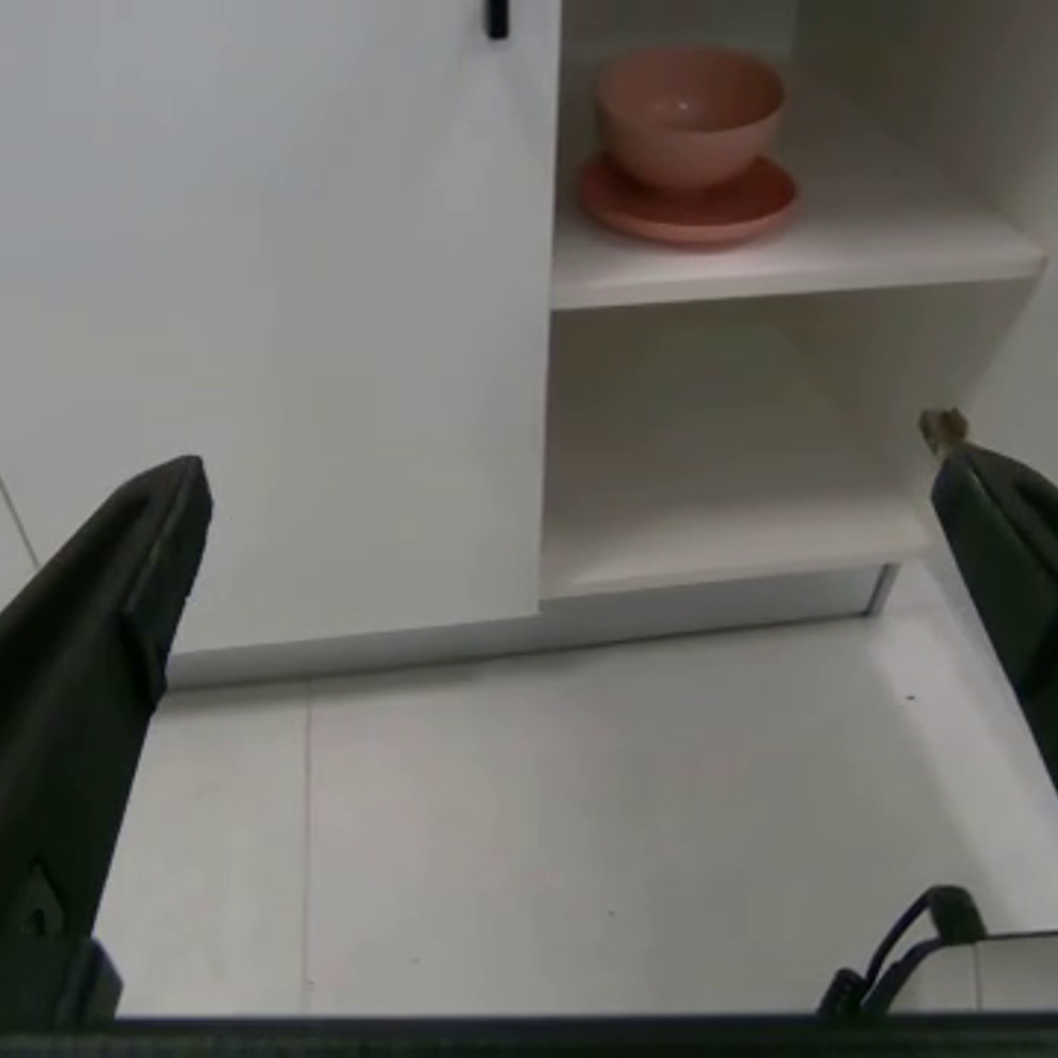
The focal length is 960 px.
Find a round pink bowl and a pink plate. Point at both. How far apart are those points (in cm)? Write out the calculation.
Round pink bowl: at (686, 98), depth ~ 77.7 cm
Pink plate: at (727, 216), depth ~ 70.8 cm
Offset across the image ~ 12.2 cm
Depth offset = 77.7 - 70.8 = 6.9 cm
Distance = sqrt(offset across the image**2 + depth offset**2) = sqrt(12.2**2 + 6.9**2) = 14.0 cm
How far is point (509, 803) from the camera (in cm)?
81.8
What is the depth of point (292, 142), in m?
0.555
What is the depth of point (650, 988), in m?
0.713
